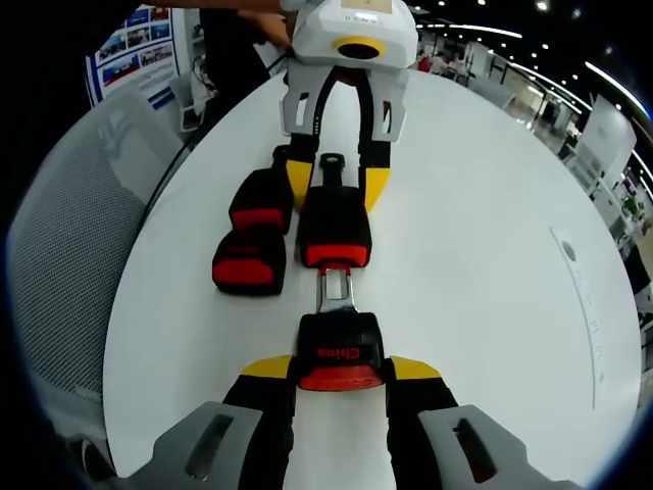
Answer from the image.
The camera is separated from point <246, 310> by 14.8 centimeters.
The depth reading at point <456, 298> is 15.7 centimeters.
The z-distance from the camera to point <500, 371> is 11.9 centimeters.
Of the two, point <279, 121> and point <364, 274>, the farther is point <279, 121>.
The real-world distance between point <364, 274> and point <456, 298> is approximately 8.1 centimeters.
